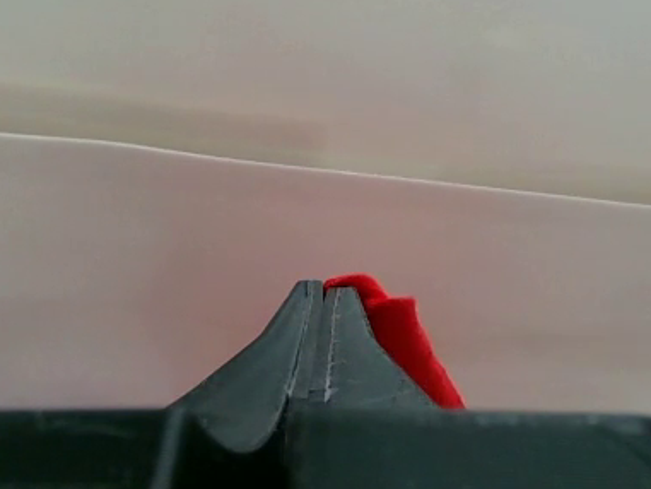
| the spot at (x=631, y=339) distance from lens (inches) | 33.4 |
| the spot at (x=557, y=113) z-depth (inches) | 29.0 |
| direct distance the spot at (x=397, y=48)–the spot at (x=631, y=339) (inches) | 19.1 |
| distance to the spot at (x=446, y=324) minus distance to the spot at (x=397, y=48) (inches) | 4.7 |
